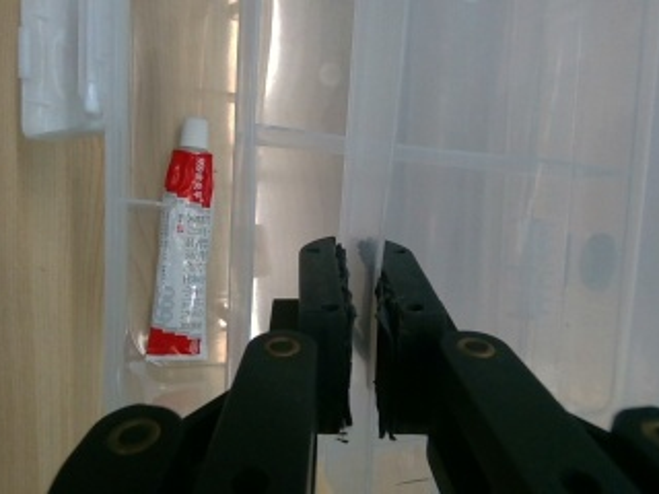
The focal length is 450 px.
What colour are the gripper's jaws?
The gripper's jaws are black.
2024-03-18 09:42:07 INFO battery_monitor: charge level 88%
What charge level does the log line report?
88%
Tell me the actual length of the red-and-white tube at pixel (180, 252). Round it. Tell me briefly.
5 inches, roughly.
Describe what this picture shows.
A dark two-fingered gripper is positioned around a wall of a clear plastic compartment box, with a red and white tube lying in a section on the left.
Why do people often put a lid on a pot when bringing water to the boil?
A lid keeps heat and steam in, so the water boils sooner.
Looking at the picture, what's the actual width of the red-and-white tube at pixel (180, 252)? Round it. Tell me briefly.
It measures about 1 inch.
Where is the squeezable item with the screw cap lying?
in the clear plastic container
